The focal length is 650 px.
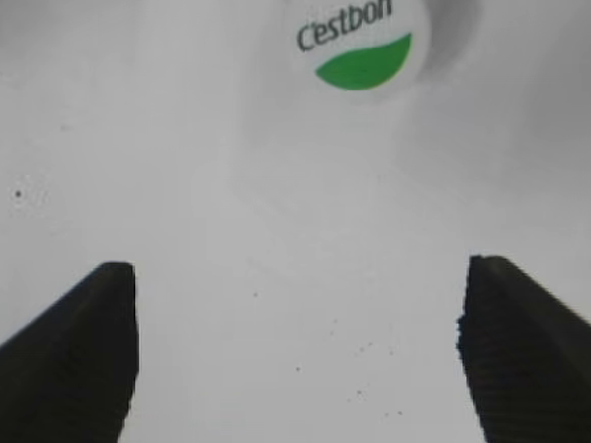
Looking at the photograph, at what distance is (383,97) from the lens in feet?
0.44

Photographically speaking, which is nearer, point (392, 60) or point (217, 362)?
point (392, 60)

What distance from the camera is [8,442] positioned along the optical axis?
0.07 metres

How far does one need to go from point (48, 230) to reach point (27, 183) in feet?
0.05

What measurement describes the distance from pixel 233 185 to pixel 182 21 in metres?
0.04

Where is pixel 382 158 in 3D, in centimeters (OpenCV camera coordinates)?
(2.1, -1.5, 15.2)

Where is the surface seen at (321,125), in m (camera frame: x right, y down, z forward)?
(0.006, -0.023, 0.152)

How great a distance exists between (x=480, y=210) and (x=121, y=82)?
9.2 centimetres

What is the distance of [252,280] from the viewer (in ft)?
0.58

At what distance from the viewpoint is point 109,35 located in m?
0.15

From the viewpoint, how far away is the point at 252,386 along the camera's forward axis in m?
0.20

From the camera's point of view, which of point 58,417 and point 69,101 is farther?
point 69,101

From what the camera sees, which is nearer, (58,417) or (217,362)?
(58,417)

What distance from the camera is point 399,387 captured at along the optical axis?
18.2 cm

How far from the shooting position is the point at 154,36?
0.15 metres

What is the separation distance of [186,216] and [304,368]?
0.06 meters

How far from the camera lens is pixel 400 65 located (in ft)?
0.43

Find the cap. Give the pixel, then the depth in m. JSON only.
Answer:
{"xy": [359, 27], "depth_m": 0.130}
